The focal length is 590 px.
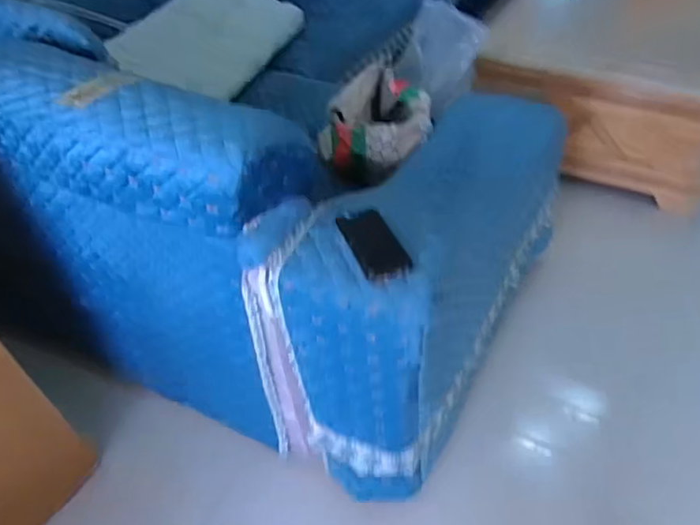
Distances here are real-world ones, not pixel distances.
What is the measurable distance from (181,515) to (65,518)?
0.836 feet

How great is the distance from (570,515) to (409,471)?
0.539 metres

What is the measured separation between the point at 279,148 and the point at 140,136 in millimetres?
211

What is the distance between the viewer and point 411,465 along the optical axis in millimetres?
1162

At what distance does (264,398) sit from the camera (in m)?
1.243

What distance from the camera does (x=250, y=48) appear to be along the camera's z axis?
1821 mm

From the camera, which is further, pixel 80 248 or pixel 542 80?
pixel 542 80

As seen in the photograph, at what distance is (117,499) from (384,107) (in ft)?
3.866

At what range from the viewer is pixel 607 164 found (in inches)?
84.34

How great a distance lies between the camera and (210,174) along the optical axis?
2.856 feet

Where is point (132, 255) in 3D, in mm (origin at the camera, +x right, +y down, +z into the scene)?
(-419, -13, 1173)

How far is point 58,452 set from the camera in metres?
1.380

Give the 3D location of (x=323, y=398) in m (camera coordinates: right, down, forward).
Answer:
(-0.047, 0.254, 1.096)

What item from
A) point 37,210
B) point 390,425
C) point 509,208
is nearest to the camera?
point 390,425

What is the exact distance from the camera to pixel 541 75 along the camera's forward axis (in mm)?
1970

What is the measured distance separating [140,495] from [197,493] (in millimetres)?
136

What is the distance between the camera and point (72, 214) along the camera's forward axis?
3.702 feet

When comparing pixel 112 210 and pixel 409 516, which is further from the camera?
pixel 409 516

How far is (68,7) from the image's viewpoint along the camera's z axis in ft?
6.023

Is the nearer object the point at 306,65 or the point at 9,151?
the point at 9,151

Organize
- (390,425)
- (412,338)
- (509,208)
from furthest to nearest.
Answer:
1. (509,208)
2. (390,425)
3. (412,338)

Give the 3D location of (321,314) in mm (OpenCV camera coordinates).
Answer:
(-44, 83, 933)

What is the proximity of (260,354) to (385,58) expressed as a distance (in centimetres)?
82.2
